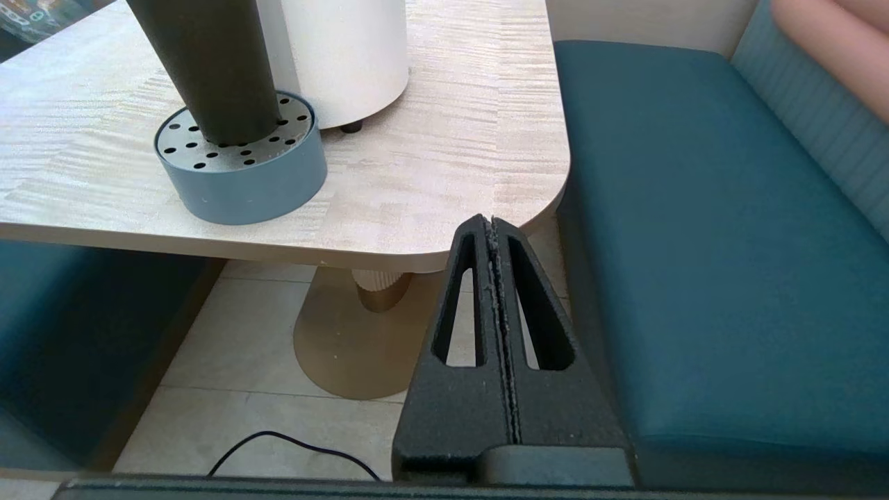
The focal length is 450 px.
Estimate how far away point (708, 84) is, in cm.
113.5
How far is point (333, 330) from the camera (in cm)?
110.6
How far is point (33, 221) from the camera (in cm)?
34.8
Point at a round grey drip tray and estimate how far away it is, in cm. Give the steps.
Location: (242, 182)
Edge pixels: (168, 174), (321, 147)
Apparent span = sqrt((321 - 168)**2 + (174 - 147)**2) = 155 px
True span ~ 11.2 cm
Distance from the camera = focal length * true span / apparent span = 450 * 11.2 / 155 = 32.5 cm
